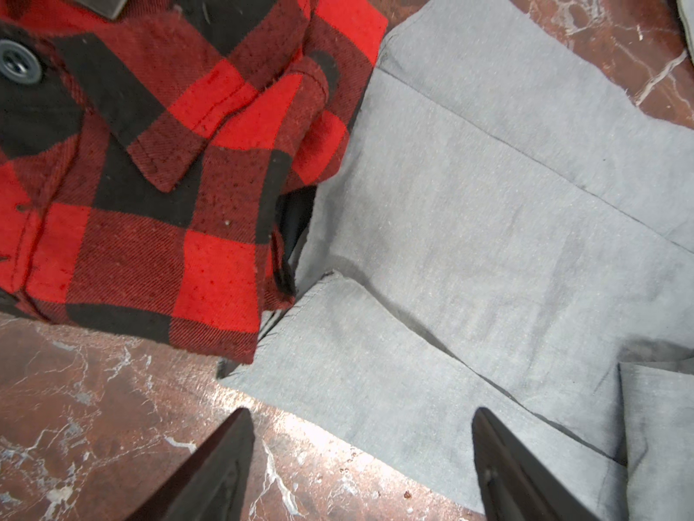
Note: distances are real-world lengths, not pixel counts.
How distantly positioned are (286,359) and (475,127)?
0.677 feet

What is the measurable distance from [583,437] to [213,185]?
30.9 centimetres

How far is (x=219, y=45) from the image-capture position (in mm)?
129

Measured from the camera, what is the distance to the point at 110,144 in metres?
0.126

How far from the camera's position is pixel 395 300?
0.201 meters

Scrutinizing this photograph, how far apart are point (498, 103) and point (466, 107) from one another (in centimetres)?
2.7

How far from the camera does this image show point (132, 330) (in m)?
0.133

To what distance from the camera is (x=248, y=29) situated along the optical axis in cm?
13.0

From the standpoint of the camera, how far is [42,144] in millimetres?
119

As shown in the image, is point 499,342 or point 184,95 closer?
point 184,95

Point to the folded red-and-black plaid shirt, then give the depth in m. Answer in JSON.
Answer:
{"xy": [106, 180], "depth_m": 0.125}

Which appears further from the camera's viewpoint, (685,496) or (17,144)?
(685,496)

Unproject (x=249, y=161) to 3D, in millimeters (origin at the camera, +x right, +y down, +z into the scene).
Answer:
(-41, -39, 127)

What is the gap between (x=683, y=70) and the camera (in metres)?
0.238

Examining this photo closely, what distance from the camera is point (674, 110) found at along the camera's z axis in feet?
0.774

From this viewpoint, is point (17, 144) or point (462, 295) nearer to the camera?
point (17, 144)

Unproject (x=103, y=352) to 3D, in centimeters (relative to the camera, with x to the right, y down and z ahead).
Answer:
(-15.8, 5.6, 20.1)

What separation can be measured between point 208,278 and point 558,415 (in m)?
0.264
